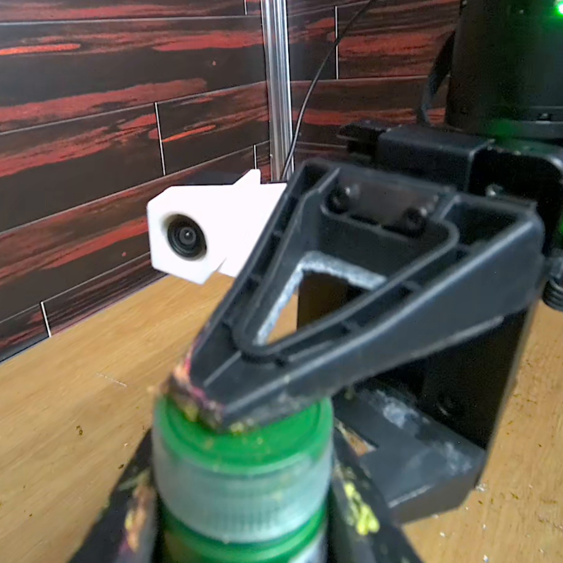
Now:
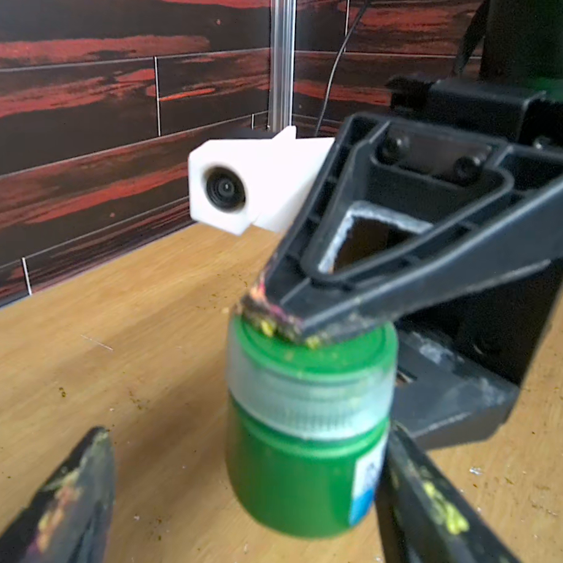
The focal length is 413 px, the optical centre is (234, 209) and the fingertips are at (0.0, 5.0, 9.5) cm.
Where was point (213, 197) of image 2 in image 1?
[175, 246]
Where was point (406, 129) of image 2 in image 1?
[356, 177]
